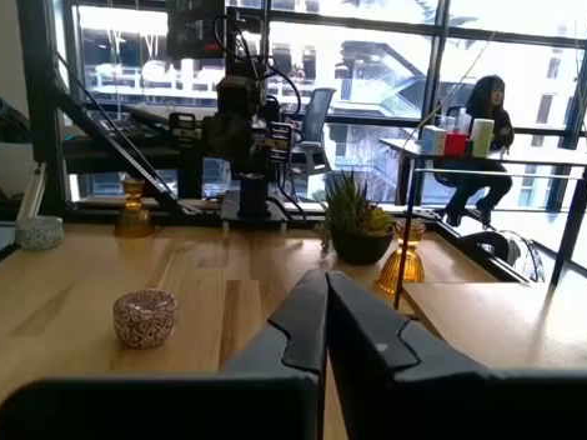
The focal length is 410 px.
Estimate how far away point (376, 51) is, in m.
3.36
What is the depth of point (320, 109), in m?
3.29
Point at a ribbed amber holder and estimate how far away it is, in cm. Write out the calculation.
Pixel: (133, 225)
Edges: (133, 179), (133, 236)
Size in the image = 236 − 179 = 57 px
Real size ≈ 9.7 cm
Distance = focal length × real size / size in the image = 410 × 9.7 / 57 = 69.8 cm
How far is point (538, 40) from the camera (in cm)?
345.8
